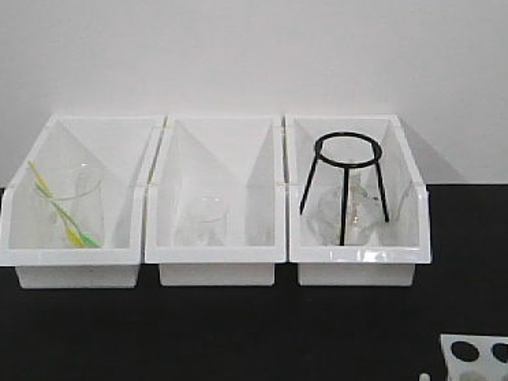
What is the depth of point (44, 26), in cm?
86.2
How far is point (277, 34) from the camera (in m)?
0.872
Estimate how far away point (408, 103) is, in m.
0.908
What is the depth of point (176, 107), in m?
0.911
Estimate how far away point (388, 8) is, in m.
0.854
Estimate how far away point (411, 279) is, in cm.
76.4
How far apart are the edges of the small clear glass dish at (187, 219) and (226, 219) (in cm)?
5.0
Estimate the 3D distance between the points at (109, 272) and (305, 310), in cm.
22.2
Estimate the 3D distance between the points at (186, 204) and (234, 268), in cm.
18.8
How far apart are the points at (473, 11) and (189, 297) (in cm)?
49.7
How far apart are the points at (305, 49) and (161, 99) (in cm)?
20.4
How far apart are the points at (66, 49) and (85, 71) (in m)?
0.037
